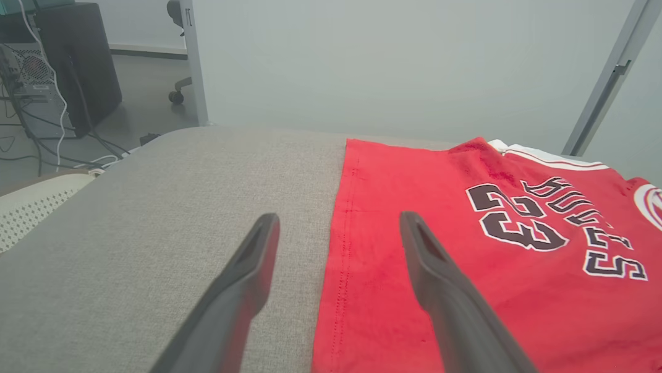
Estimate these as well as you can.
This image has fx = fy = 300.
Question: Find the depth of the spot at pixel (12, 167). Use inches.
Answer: 42.2 inches.

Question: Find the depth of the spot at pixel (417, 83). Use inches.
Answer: 26.4 inches.

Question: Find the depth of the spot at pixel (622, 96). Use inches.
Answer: 26.2 inches.

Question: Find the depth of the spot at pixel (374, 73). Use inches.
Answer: 26.0 inches.

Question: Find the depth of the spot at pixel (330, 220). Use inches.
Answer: 11.4 inches.

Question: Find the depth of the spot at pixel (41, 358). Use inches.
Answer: 7.3 inches.

